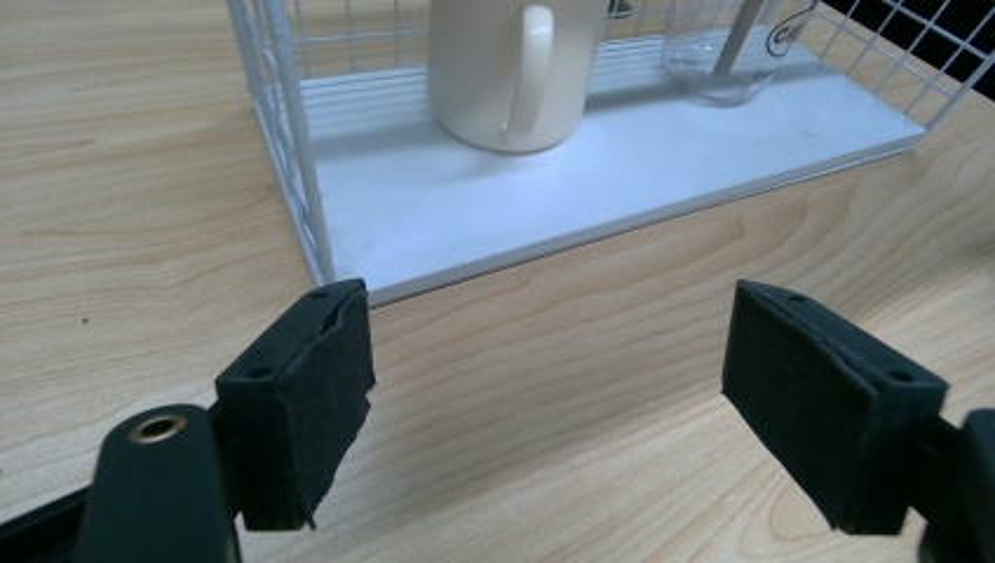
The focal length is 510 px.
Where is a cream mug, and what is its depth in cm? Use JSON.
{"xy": [526, 31], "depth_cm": 18.8}
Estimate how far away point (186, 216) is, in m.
0.227
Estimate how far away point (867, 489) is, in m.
0.067
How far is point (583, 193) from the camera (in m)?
0.251
